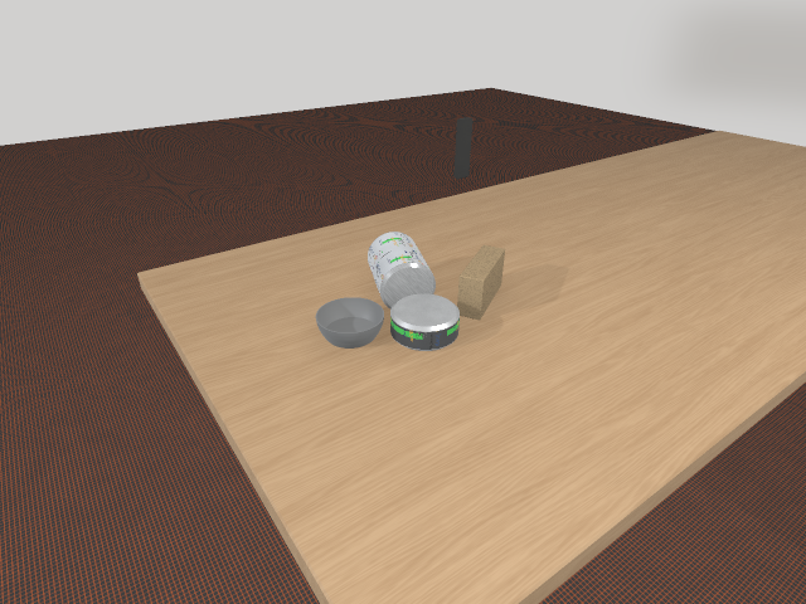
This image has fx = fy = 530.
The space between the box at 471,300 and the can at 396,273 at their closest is 31 mm.
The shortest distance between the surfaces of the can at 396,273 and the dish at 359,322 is 15 mm.
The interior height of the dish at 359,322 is 25 mm.
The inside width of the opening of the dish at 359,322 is 81 mm.
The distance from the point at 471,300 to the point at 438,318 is 73 mm.
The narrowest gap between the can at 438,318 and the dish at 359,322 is 7 mm.
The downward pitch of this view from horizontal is 31°.
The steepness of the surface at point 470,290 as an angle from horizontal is 90°.
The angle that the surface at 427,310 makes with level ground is 0°.
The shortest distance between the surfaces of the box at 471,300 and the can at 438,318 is 19 mm.
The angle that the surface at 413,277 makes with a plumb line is 0°.
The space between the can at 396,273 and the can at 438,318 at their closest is 5 mm.
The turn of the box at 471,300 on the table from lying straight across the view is 66°.
